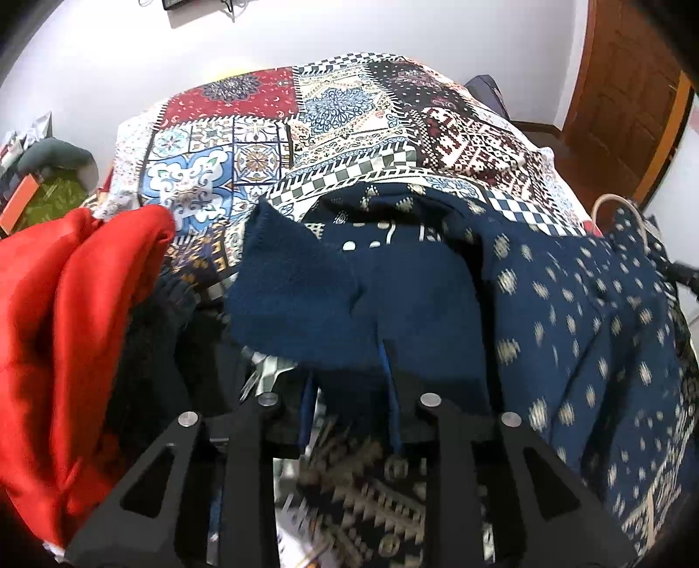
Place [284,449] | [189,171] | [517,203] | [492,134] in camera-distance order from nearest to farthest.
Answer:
[284,449] → [517,203] → [189,171] → [492,134]

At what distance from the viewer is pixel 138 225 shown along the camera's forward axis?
12.0cm

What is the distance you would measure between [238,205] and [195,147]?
112 mm

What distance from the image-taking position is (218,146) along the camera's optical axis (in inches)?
11.94

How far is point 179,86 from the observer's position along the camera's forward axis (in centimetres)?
75.0

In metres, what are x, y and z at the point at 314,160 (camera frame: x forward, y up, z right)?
(0.314, 0.153, -0.044)

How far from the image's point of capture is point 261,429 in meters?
0.064

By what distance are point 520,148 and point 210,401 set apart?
0.499 m

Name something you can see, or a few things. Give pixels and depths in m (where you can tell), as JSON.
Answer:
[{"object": "large navy garment", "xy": [568, 327]}, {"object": "patchwork bedspread", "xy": [262, 131], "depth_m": 0.335}, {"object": "red garment", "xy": [66, 306]}]

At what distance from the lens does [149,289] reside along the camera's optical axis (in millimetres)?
137

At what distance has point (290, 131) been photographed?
1.152 ft

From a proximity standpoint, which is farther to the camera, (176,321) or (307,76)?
(307,76)

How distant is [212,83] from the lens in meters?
0.352

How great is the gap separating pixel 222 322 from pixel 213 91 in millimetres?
424

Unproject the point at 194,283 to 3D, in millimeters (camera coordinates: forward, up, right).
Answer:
(227, -2, -149)

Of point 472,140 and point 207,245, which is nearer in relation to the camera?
point 207,245

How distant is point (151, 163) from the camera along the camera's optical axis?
26.8 cm

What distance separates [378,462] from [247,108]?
0.476 meters
